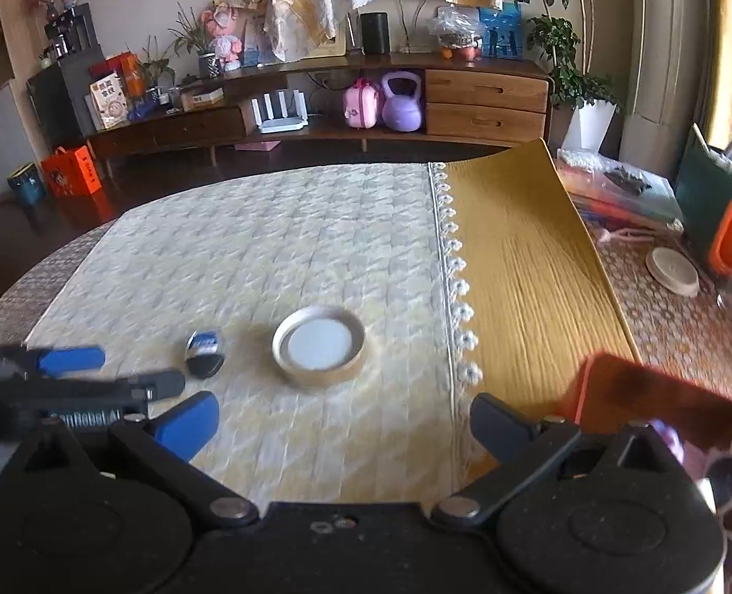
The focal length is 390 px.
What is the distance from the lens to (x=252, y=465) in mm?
263

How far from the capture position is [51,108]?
1.709m

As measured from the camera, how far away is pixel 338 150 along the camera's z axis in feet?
5.894

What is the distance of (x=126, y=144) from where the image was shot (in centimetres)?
184.7

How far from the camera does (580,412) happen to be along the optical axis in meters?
0.205

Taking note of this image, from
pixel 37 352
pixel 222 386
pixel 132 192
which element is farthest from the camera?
pixel 132 192

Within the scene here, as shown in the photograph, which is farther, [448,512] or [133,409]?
[133,409]

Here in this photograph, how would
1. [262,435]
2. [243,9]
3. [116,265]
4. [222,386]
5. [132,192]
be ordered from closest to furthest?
[262,435] → [222,386] → [116,265] → [243,9] → [132,192]

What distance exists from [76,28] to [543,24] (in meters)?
2.711

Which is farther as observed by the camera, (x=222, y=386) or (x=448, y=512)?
(x=222, y=386)

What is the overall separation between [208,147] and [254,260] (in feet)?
6.065

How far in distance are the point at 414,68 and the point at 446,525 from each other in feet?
5.572

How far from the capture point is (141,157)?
82.15 inches

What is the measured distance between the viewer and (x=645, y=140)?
1.239 m

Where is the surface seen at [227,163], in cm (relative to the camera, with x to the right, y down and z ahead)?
(-73.3, -71.7, 190.1)

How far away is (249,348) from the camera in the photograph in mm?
348

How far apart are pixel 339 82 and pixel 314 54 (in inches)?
7.90

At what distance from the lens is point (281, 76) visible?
1.628 metres

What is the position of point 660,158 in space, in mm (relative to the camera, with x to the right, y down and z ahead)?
(1263, -595, 1220)

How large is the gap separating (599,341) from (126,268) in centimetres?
57.5

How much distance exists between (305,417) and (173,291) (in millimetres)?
241

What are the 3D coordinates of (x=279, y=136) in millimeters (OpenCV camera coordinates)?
(-406, -766, 1707)
